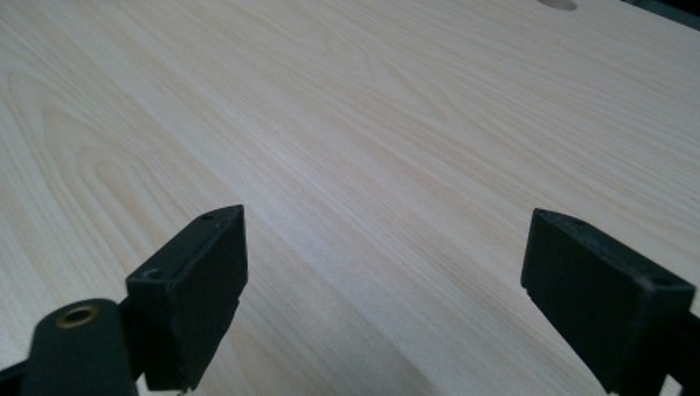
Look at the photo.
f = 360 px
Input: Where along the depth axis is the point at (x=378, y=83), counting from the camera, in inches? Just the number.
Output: 9.4
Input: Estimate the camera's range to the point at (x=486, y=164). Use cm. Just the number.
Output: 20.4
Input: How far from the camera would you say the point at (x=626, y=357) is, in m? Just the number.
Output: 0.069
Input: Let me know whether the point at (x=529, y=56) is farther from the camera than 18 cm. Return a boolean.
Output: True
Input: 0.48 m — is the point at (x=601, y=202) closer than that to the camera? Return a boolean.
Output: True
